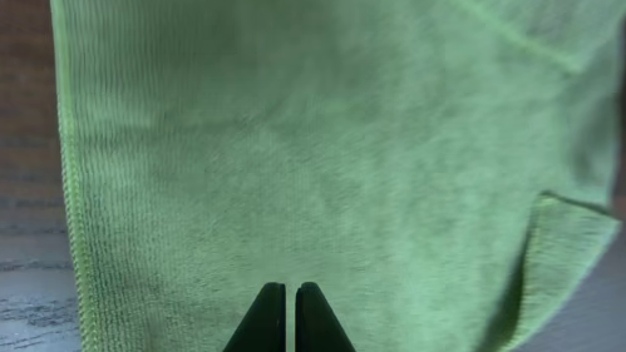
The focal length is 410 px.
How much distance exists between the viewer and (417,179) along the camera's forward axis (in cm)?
21.4

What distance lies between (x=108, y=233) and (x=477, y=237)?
0.190 m

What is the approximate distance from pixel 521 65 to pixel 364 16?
102 millimetres

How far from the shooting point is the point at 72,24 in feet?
0.469

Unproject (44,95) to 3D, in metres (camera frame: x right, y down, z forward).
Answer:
(-0.099, -0.030, 0.143)

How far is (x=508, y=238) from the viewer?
0.804 feet

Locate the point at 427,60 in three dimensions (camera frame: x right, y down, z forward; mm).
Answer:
(57, -58, 207)

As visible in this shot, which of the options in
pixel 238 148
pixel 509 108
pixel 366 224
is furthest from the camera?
pixel 509 108

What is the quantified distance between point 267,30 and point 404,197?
0.350 feet

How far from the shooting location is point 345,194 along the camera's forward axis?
19.8 cm

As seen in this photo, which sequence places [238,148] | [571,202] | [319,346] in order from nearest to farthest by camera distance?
[319,346] → [238,148] → [571,202]

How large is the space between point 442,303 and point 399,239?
0.049m

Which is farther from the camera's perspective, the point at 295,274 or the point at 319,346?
the point at 295,274

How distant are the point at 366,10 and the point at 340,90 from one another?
1.57 inches

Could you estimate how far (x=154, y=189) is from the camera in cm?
16.3

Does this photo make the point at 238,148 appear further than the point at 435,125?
No

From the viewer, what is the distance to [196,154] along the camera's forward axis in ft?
0.551

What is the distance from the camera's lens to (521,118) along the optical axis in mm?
237

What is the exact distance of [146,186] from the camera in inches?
6.36

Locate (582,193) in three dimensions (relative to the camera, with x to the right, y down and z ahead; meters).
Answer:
(0.169, 0.011, 0.265)

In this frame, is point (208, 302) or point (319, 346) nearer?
point (319, 346)

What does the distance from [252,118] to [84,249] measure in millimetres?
86

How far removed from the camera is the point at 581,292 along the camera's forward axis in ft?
0.911
